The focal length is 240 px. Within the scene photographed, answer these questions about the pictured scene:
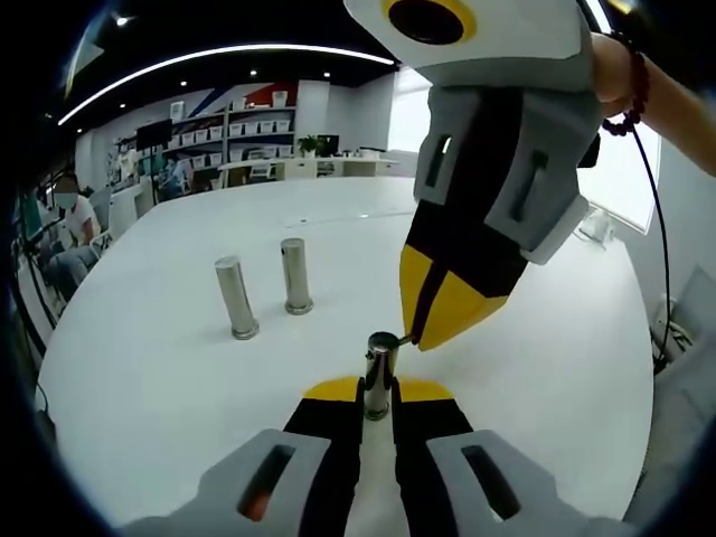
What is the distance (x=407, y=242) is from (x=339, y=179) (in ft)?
3.05

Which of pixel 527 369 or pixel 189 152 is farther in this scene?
pixel 189 152

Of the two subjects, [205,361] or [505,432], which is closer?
[505,432]

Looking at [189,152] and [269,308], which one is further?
[189,152]

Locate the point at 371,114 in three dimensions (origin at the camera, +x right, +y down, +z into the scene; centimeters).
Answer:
(-3.1, -331.5, 418.9)

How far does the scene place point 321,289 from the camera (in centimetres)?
24.0

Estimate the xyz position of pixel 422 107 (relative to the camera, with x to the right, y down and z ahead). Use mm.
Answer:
(777, -2617, 3056)

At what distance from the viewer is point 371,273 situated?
0.28 m

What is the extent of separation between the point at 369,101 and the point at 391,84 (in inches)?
30.72

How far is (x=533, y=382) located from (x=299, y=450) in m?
0.18

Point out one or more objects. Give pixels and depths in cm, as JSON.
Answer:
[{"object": "held metal pin", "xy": [380, 370], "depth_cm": 10.5}]

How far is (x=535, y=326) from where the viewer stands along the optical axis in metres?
0.21

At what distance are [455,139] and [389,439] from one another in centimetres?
15.7

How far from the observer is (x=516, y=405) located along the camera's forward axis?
5.01 inches

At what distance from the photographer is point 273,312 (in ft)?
0.65

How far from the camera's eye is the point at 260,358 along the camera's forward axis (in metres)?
0.15

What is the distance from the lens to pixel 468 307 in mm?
83

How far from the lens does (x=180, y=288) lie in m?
0.21
